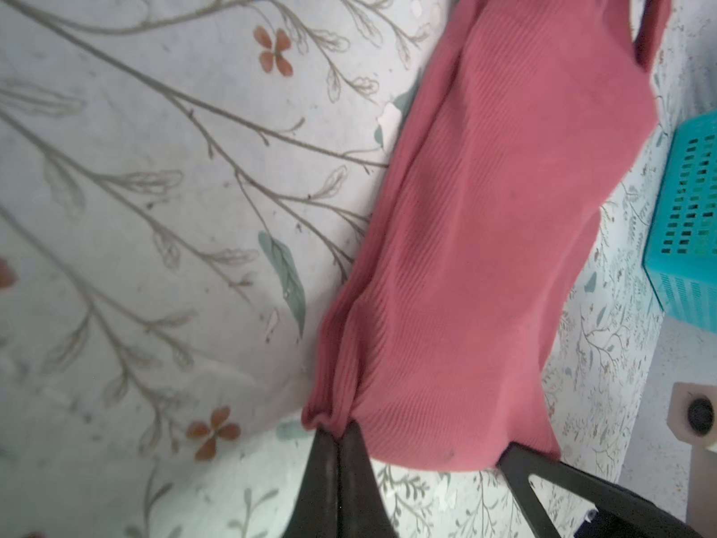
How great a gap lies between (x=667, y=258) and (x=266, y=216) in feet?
1.65

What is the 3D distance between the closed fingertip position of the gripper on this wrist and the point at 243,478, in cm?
3.3

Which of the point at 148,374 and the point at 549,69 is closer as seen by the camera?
the point at 148,374

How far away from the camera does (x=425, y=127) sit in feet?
0.38

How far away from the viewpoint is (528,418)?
184 millimetres

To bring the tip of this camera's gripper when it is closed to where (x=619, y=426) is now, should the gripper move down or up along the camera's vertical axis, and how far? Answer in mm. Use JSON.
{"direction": "down", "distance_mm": 168}

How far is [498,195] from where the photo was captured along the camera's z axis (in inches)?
5.16

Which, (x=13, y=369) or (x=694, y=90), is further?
(x=694, y=90)

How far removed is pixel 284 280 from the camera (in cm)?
9.4

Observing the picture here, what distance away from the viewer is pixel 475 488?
0.20 meters

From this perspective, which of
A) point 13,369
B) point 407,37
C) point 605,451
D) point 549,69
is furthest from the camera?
point 605,451

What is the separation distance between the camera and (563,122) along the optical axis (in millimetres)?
141

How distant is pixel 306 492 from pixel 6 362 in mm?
67

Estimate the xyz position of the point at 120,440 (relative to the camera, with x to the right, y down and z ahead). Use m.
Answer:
(-0.059, 0.040, 0.072)

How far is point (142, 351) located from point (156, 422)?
0.062ft

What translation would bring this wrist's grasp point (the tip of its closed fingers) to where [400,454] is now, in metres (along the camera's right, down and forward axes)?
(0.023, 0.020, 0.030)

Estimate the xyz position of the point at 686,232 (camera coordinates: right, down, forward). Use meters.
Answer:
(0.390, -0.041, 0.384)

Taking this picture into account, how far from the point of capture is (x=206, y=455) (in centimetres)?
8.6

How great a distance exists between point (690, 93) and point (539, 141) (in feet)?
1.73

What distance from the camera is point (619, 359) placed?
41.0cm

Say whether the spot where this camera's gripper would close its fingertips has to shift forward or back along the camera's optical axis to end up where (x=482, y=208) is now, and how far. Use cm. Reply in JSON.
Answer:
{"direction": "forward", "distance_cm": 3.4}

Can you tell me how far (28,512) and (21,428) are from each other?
19 millimetres

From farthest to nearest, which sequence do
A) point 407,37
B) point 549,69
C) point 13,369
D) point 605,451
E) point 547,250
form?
point 605,451, point 547,250, point 549,69, point 407,37, point 13,369

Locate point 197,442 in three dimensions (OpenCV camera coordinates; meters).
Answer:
(-0.046, 0.046, 0.084)

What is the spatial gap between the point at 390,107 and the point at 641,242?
449 millimetres

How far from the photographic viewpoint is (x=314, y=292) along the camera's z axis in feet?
0.33
